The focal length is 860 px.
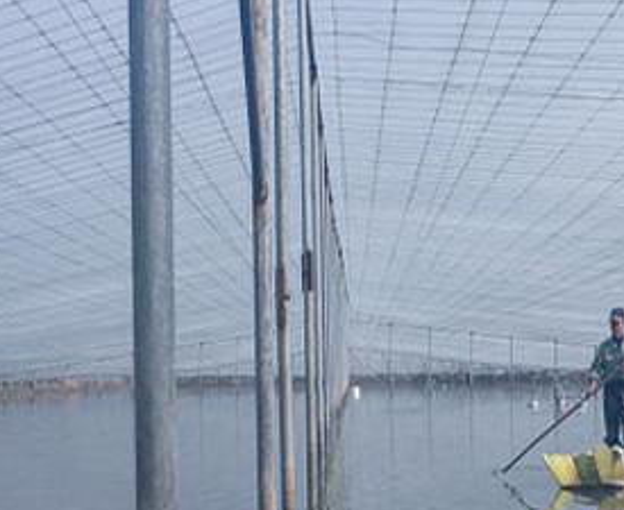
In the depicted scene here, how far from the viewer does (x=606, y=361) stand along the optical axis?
10.1m

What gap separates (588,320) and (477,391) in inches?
1349

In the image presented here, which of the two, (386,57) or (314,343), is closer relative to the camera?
(314,343)

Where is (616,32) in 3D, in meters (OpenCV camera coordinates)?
(2.65, -1.91, 7.81)

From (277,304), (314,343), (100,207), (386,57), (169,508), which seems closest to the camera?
(169,508)

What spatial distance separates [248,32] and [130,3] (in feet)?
8.65

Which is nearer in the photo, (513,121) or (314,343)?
(314,343)

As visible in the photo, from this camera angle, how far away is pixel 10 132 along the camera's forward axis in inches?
361

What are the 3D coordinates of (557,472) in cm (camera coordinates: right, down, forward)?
(264, 235, 909)

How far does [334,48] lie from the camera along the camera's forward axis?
9.13 meters

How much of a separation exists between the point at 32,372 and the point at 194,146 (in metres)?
28.5

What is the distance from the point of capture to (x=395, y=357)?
48164 mm

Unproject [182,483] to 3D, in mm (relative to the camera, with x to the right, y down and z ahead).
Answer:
(-1545, 2733, 9983)

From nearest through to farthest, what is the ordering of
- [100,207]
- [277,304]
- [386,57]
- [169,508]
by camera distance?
[169,508]
[277,304]
[386,57]
[100,207]

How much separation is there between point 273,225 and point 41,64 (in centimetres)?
391

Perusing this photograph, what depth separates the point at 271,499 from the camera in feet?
13.0

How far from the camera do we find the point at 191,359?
3755cm

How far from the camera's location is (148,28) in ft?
5.43

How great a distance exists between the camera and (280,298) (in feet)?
15.8

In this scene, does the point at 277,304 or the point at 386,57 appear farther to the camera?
the point at 386,57

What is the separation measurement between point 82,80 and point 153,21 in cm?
662

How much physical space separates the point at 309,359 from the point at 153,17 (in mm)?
5576

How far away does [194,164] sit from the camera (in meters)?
11.4
